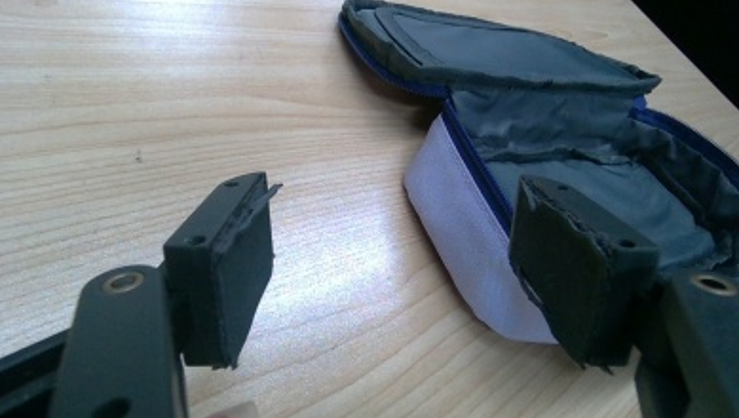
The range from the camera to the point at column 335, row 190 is 19 centimetres.
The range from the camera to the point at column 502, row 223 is 16 centimetres.
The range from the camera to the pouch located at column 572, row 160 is 27 centimetres.
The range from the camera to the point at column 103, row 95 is 17 centimetres.
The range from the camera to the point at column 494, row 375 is 17 centimetres.
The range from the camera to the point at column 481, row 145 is 23 centimetres.
